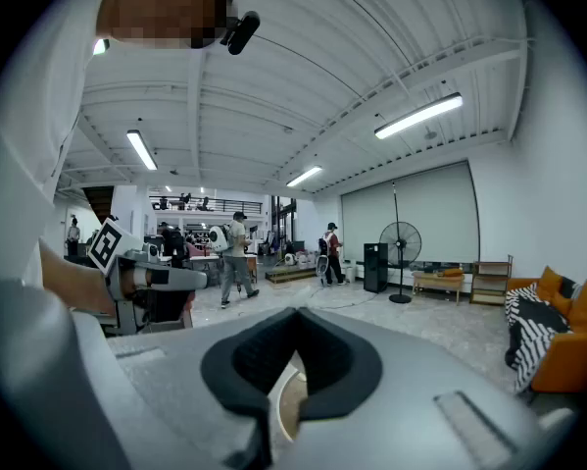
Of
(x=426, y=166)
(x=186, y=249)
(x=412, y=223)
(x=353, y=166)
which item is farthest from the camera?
(x=186, y=249)

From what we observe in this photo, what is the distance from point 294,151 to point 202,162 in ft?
6.754

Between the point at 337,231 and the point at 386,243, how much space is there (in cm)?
186.9

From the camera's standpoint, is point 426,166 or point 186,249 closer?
point 426,166

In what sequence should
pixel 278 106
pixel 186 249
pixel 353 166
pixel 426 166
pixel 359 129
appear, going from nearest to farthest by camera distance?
pixel 278 106 → pixel 359 129 → pixel 426 166 → pixel 353 166 → pixel 186 249

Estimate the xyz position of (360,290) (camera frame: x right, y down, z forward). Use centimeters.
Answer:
(149.0, 126.1, 300.6)

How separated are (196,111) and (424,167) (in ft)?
13.405

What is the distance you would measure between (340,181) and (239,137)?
317.9cm

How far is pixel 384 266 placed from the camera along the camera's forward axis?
9.322 ft

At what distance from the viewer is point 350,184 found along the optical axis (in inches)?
159.63

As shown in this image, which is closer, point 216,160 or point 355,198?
point 216,160

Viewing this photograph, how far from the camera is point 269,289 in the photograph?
3362mm

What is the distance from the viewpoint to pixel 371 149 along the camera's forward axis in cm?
251.6

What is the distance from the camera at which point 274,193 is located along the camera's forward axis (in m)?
4.612

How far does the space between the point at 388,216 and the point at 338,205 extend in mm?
1672

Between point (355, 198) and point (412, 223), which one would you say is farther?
point (355, 198)

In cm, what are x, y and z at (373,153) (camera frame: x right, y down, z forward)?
(171.0, -173.9, 264.9)

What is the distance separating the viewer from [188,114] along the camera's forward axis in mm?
1262

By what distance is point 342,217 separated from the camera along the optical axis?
463.2 cm

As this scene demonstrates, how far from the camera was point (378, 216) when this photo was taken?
11.617ft

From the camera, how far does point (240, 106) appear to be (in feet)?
4.938

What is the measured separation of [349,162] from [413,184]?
1591 mm

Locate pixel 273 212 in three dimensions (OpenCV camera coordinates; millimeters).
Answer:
(-883, -1013, 6506)
